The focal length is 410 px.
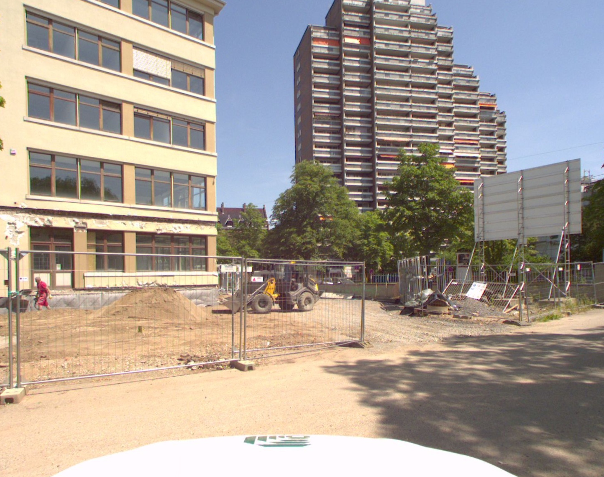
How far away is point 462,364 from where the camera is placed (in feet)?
24.1

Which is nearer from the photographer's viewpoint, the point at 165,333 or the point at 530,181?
the point at 165,333

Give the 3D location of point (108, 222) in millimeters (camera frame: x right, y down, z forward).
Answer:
(-11766, -947, 23953)

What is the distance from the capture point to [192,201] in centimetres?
3146

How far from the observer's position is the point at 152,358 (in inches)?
302

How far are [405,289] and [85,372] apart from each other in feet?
58.9

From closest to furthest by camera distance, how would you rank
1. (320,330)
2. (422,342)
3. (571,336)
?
1. (422,342)
2. (571,336)
3. (320,330)

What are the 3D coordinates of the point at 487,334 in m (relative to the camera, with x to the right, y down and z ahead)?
(5.08, 2.65, 11.40)

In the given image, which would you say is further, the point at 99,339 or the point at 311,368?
the point at 99,339

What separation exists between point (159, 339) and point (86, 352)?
2.02 meters

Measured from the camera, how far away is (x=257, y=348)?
314 inches

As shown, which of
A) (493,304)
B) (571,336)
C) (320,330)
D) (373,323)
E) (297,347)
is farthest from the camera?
(493,304)

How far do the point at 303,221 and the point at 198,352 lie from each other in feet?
106

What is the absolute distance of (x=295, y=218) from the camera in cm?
4129

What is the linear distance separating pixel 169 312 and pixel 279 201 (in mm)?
28820

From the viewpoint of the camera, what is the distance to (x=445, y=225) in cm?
2929

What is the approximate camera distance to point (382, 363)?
741 cm

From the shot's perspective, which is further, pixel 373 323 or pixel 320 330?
pixel 373 323

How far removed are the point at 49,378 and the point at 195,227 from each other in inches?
881

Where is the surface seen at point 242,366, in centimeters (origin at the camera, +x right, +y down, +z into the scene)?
(-107, 225, 695)

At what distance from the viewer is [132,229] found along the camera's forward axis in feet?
81.6

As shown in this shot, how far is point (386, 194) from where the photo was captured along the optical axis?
32.5 meters

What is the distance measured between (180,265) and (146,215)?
4.01 m
